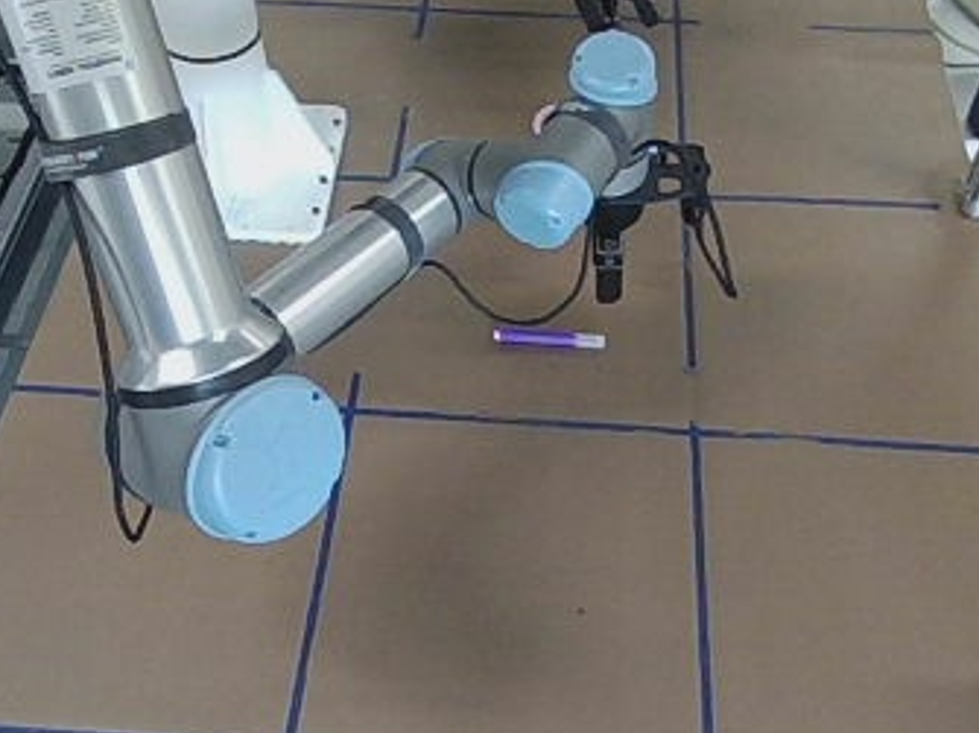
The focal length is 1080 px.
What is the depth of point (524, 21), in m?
1.695
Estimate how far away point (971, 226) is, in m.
1.424
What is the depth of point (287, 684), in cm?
106.0
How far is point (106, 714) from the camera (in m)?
1.045
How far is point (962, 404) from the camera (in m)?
1.265
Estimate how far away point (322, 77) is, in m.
1.618
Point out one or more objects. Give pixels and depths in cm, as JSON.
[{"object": "purple highlighter pen", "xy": [571, 340], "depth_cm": 131.1}]
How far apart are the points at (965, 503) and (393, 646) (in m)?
0.642
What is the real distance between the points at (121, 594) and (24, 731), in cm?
16.0
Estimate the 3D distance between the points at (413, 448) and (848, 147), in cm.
78.7
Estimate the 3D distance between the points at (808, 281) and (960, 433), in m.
0.275
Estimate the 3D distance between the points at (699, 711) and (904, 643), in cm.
22.7
